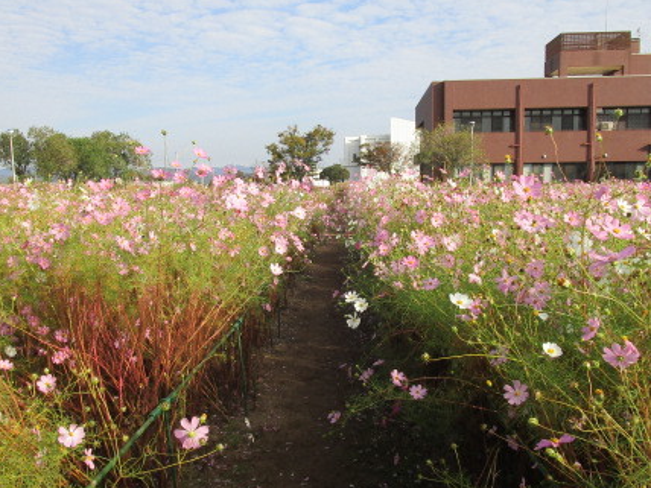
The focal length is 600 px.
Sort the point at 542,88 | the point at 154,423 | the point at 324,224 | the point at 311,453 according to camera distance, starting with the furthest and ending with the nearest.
the point at 542,88 > the point at 324,224 > the point at 311,453 > the point at 154,423

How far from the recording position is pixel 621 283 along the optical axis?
226 centimetres

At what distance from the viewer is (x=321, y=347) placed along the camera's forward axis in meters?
5.35

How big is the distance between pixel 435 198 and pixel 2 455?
390 centimetres

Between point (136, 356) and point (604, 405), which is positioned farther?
point (136, 356)

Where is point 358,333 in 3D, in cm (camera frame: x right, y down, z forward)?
(31, 85, 561)

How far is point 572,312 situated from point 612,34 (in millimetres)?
48006

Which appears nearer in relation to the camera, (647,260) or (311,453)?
(647,260)

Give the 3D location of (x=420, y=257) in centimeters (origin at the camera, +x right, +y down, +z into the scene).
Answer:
(58, 9, 365)

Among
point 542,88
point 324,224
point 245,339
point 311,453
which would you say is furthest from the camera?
point 542,88

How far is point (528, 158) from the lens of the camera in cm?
3726

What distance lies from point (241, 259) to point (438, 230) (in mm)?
1604

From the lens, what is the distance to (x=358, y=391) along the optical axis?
4.19 metres

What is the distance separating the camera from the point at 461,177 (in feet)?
22.0

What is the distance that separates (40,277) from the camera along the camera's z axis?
322 cm

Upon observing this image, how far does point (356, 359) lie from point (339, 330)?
1.04 m

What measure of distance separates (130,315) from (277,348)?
2416mm

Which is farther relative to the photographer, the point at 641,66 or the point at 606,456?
the point at 641,66

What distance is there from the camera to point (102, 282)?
3.32 meters

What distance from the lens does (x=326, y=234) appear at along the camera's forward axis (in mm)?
12821

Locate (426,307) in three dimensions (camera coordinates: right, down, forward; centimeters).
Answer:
(54, 34, 320)

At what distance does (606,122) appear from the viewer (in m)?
36.5

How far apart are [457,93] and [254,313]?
3617 centimetres
